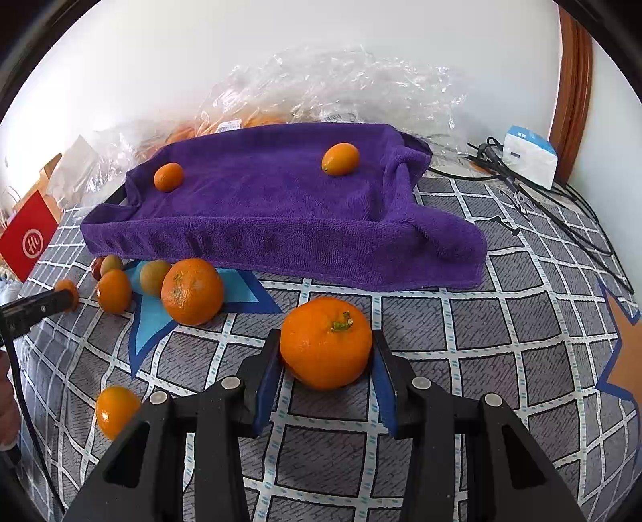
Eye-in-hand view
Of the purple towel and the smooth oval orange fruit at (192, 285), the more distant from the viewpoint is the purple towel.
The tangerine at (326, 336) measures 4 cm across.
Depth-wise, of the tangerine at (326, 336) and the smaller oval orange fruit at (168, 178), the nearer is the tangerine.
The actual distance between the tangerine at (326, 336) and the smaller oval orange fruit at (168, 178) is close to 26 cm.
